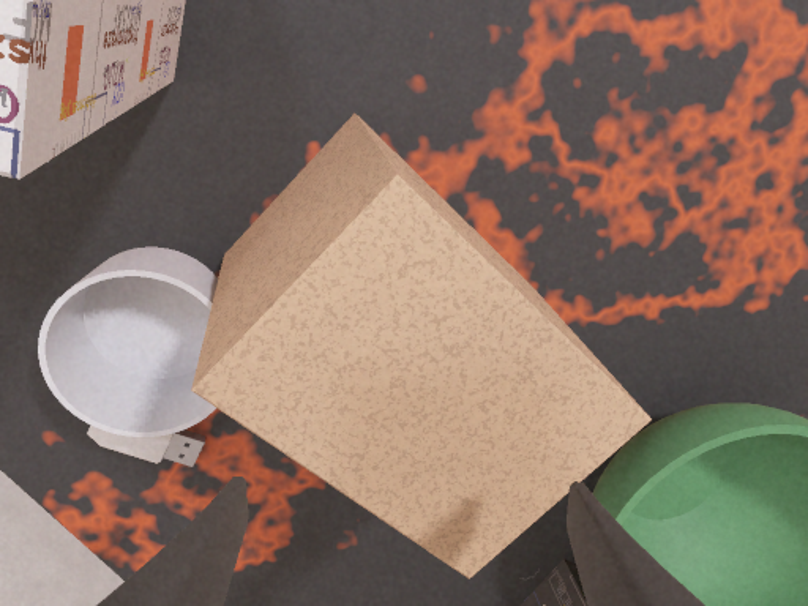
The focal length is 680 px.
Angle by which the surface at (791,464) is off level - 53 degrees
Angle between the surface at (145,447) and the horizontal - 1 degree
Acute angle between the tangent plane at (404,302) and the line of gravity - 90 degrees
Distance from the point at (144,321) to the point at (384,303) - 12 centimeters
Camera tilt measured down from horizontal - 65 degrees
